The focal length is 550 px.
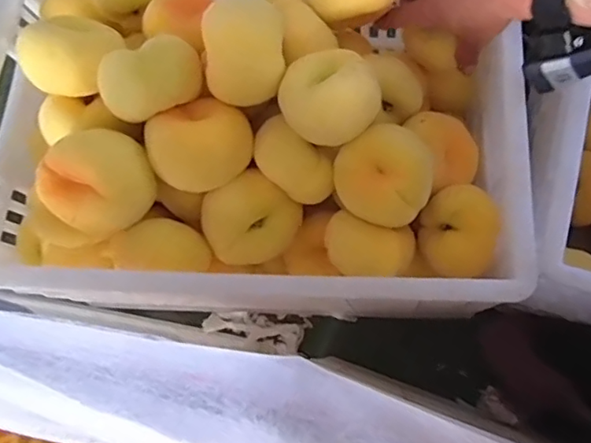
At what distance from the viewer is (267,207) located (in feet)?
1.53

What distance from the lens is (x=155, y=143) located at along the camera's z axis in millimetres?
442

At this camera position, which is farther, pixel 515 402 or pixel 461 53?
pixel 515 402

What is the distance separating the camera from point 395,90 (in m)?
0.46

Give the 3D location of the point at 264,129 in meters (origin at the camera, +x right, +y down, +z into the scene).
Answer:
(-0.024, -0.076, 0.449)

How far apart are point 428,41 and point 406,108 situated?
0.07 metres

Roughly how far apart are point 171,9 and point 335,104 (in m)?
0.18

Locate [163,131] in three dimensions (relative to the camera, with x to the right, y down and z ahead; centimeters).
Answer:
(-10.2, -7.1, 44.1)

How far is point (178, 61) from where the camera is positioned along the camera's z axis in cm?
43.6

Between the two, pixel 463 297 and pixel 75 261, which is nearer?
pixel 463 297

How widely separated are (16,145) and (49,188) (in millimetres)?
112

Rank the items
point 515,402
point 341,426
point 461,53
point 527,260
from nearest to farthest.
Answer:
point 341,426 → point 527,260 → point 461,53 → point 515,402

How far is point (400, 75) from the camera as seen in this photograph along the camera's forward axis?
461 millimetres

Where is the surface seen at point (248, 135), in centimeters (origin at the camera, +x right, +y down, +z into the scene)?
(-3.8, -7.1, 45.5)

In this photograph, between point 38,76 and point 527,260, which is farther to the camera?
point 38,76

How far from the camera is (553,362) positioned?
476 mm

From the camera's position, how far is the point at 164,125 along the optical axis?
17.39 inches

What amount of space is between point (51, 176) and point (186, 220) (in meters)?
0.11

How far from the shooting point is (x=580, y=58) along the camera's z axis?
1.143 feet

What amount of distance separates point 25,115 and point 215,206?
208 millimetres

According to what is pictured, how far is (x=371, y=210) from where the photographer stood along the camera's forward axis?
42.7cm

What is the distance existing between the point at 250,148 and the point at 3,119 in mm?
230

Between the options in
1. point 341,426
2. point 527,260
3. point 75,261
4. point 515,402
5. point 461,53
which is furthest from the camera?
point 515,402
